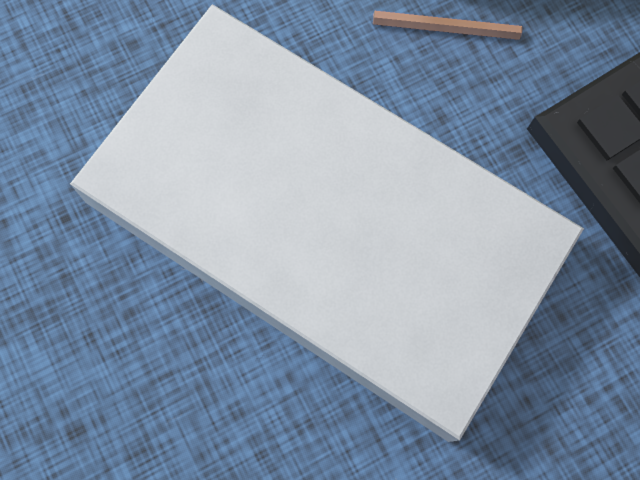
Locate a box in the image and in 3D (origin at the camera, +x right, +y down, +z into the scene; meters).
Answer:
(331, 220), at (0.004, -0.006, 0.244)

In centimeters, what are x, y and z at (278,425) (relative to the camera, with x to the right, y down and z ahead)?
(-1.3, 5.8, 24.7)

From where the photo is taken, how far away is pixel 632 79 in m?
0.266

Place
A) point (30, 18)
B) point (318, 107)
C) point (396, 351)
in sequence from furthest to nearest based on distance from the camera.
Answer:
point (30, 18)
point (318, 107)
point (396, 351)

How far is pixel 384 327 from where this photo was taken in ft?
0.772

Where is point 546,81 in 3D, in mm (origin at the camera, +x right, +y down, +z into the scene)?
(80, -56, 281)

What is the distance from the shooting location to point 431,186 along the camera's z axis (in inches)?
9.75

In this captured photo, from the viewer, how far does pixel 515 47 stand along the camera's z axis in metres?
0.284

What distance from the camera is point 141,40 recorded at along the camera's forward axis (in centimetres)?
28.1

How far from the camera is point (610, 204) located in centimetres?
25.4

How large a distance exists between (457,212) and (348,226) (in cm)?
3.4

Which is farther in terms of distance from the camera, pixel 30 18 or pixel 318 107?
pixel 30 18

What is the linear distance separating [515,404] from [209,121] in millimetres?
132

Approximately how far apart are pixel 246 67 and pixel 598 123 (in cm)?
11.6

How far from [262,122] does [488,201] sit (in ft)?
0.247

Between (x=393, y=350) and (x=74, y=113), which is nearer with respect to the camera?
(x=393, y=350)

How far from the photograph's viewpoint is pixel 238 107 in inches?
9.98

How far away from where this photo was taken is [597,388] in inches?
9.92
